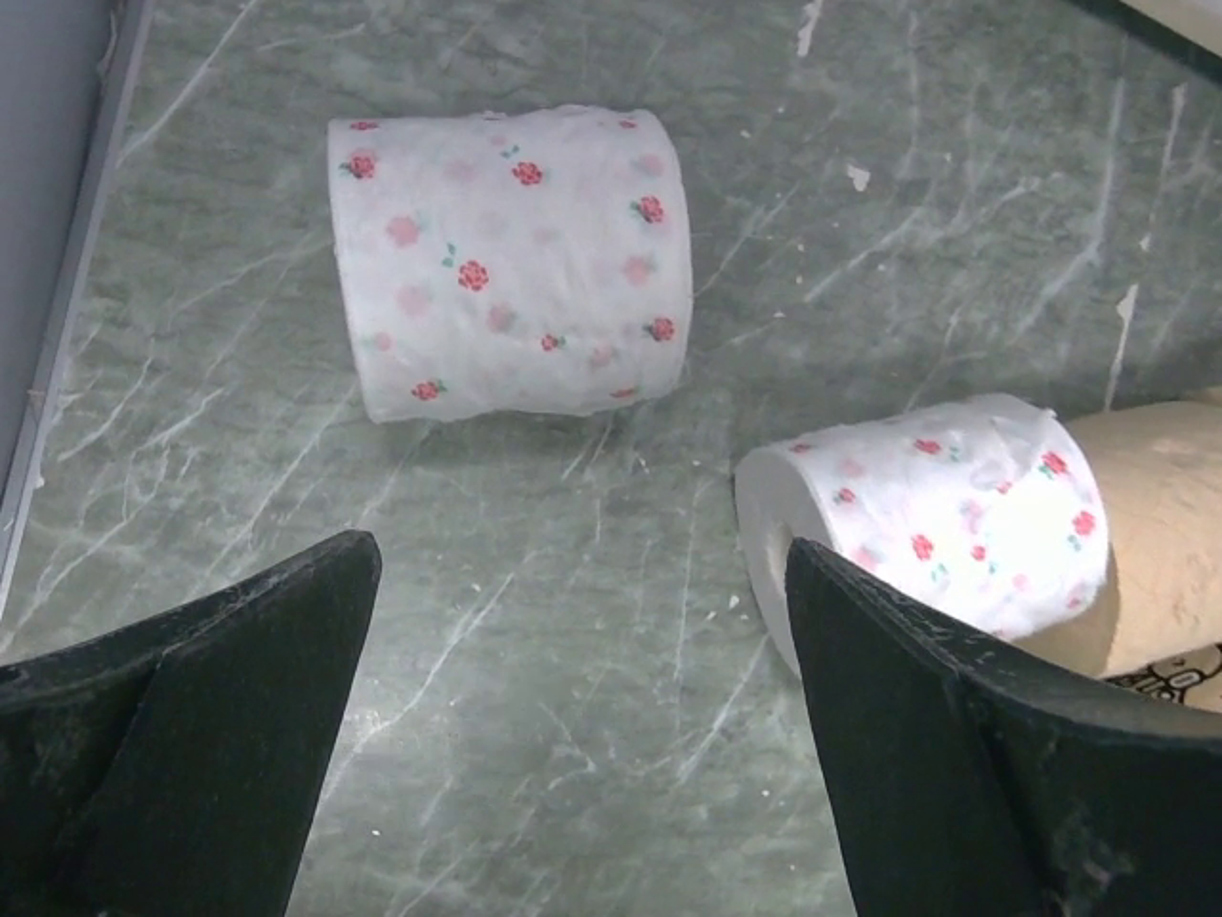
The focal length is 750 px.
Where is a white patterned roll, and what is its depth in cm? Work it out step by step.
Position in the image: (516, 249)
Edges: (341, 274), (689, 253)
Span in the image = √((689 - 341)² + (274 - 253)²) = 349 px
True span ≈ 11.2 cm
Distance from the camera = focal length × true span / span in the image = 750 × 11.2 / 349 = 24.1 cm
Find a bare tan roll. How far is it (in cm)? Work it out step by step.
Position in the image: (1156, 457)
Edges: (1119, 411), (1119, 673)
Span in the image = 673 - 411 = 262 px
True span ≈ 12.2 cm
Distance from the camera = focal length × true span / span in the image = 750 × 12.2 / 262 = 34.9 cm
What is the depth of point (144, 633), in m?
0.091
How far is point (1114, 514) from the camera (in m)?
0.301
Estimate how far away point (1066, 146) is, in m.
0.400
